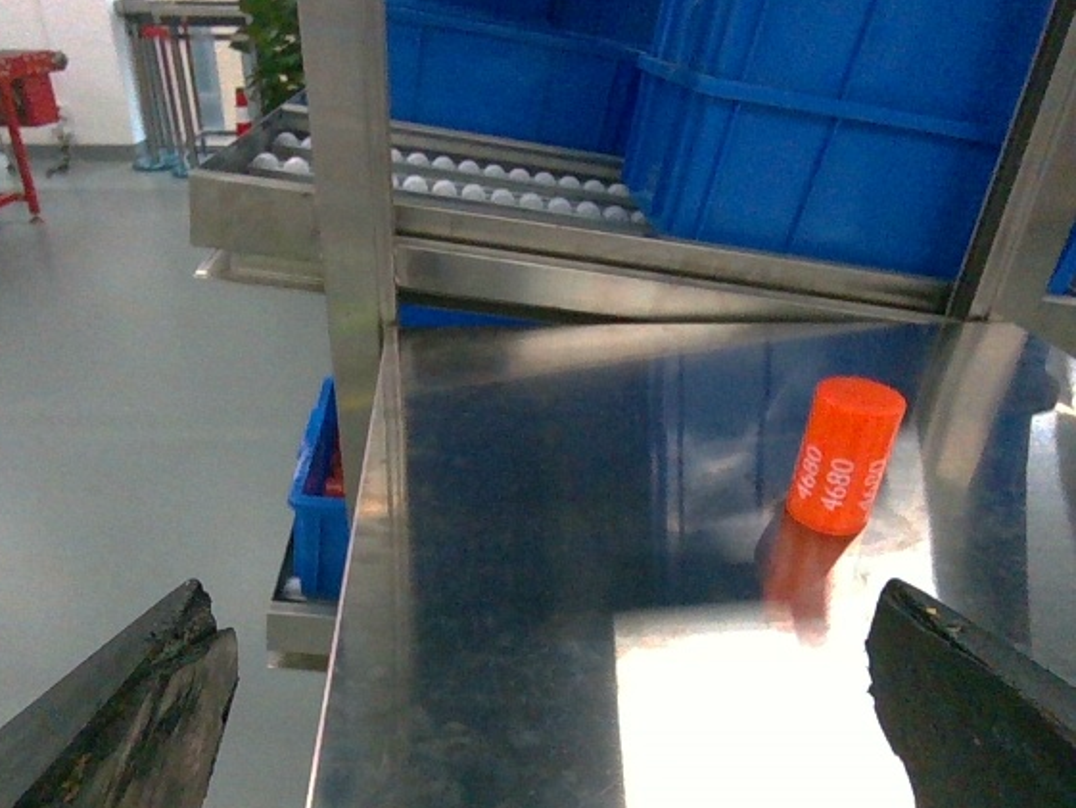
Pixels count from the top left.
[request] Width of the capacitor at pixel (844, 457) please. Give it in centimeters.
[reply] about 4.6 cm
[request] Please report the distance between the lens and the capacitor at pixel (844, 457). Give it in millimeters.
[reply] about 428 mm
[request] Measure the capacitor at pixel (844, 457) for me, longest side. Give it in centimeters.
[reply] about 9.4 cm
